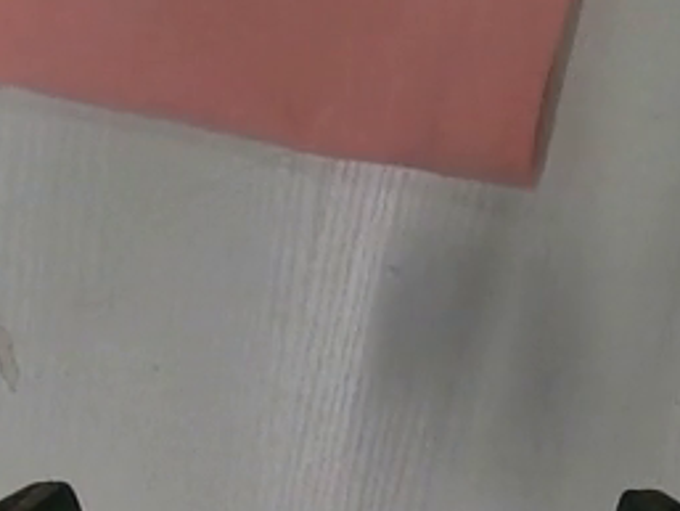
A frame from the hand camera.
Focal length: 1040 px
If I'm looking through this camera, how far away is the point at (x=361, y=281)? Tell me briefly.
=> About 10.5 in.
Could you estimate how far the point at (x=130, y=311) is from the camera? Tell me briefly.
=> 11.1 in from the camera.
If I drew a straight line from the point at (x=369, y=427) to the point at (x=168, y=443), how long would it be? Tell me briefly.
=> Somewhere around 2.2 in.
Please tell me the depth of the point at (x=234, y=390) as seen from the camera. Tell me briefly.
=> It's roughly 10.9 in from the lens.
